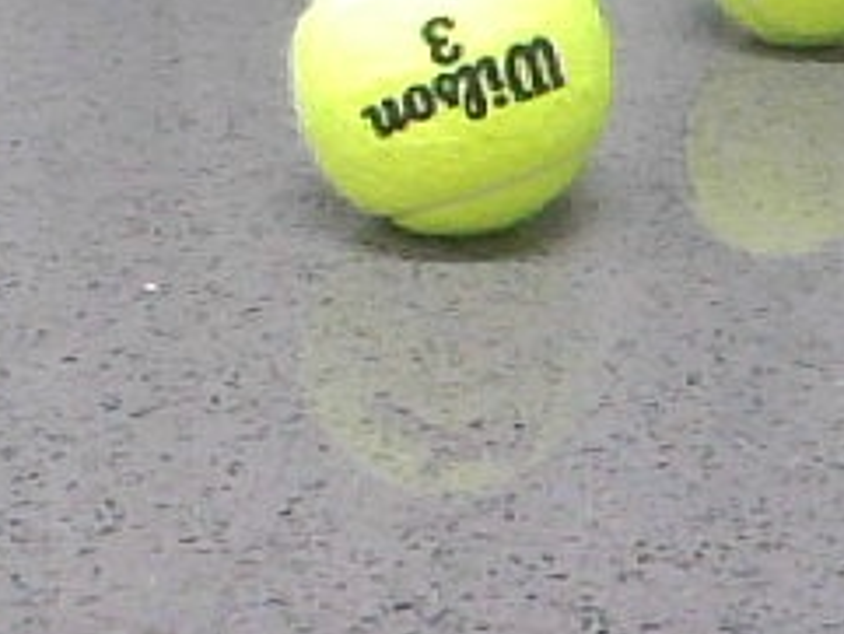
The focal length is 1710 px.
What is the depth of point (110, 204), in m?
0.393
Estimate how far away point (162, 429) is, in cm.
29.8
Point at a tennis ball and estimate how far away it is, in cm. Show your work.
Pixel: (450, 64)
Edges: (307, 8), (599, 135)
Span in pixels = sqrt((599 - 307)^2 + (135 - 8)^2) = 318 px
Physical span: about 6.6 cm
Depth = focal length * physical span / span in pixels = 1710 * 6.6 / 318 = 35.5 cm
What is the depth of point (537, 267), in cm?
36.4
